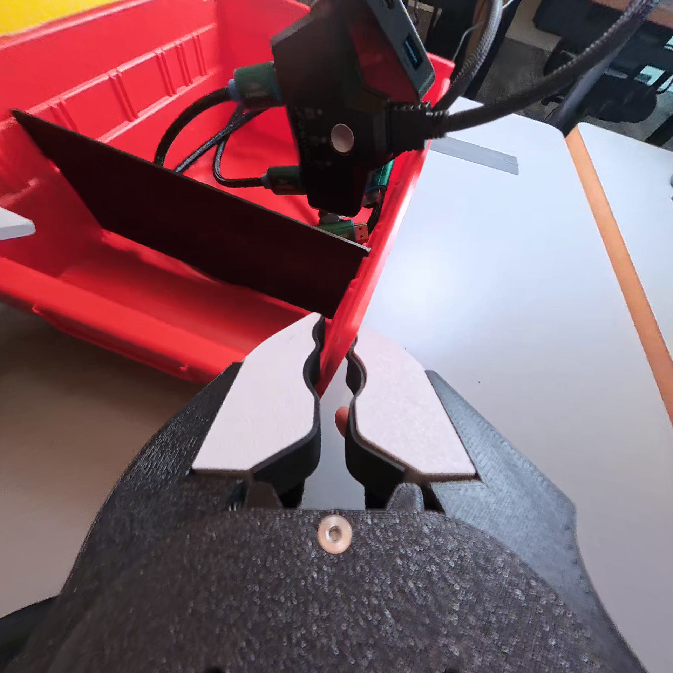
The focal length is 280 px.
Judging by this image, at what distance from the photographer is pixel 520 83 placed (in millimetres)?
2548

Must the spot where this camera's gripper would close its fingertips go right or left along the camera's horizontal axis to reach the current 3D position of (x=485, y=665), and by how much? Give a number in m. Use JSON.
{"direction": "right", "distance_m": 0.020}

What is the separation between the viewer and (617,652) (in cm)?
4.1

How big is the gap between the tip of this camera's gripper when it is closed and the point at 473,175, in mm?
326

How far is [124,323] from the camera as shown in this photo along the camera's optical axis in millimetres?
126

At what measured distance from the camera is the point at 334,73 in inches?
5.36

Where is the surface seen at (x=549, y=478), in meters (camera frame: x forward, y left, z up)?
(0.186, -0.141, -0.094)

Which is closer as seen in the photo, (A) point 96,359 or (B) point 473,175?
(A) point 96,359

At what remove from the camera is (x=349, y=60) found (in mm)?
133

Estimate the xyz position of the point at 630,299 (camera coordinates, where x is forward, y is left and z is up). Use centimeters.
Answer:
(28.2, -29.4, 3.7)

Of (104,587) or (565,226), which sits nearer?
(104,587)

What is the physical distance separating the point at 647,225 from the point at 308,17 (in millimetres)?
433

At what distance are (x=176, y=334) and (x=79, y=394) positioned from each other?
93mm

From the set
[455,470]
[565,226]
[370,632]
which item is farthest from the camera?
[565,226]

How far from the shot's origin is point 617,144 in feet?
1.41

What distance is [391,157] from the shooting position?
0.531 feet

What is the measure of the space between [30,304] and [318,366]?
13.2cm

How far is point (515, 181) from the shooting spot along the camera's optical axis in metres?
0.36

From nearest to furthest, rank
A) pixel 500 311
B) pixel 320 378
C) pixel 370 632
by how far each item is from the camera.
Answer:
pixel 370 632 < pixel 320 378 < pixel 500 311

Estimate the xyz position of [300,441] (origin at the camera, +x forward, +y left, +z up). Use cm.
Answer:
(6.9, 0.9, -2.6)

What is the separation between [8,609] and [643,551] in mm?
334

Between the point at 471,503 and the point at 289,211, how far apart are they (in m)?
0.25

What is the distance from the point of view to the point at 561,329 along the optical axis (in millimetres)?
250

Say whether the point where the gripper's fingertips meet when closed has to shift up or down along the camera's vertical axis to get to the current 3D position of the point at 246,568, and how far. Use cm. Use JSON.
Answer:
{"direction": "down", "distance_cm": 4.5}

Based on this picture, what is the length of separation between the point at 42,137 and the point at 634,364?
0.44m

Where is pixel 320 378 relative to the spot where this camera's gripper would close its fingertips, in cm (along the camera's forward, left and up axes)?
(-2.4, 0.6, -2.6)

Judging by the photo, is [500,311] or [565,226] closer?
[500,311]
